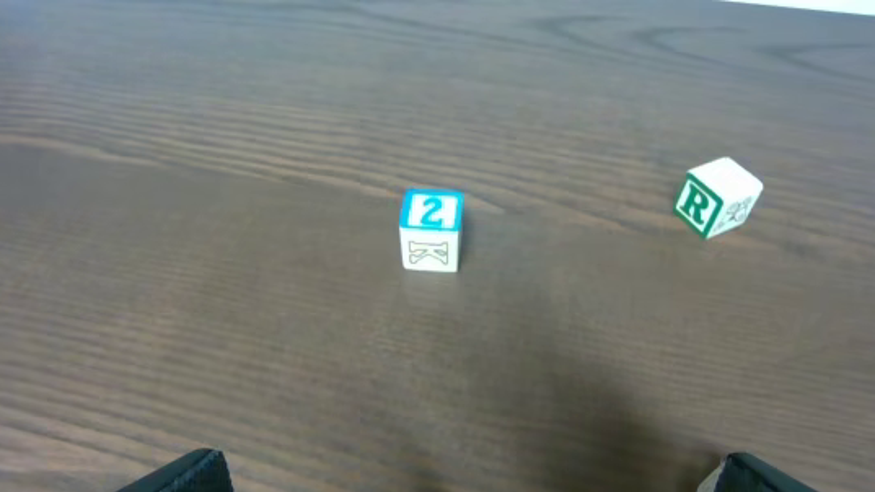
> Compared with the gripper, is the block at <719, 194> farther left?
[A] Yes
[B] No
B
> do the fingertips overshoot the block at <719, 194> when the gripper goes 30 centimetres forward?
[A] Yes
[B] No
A
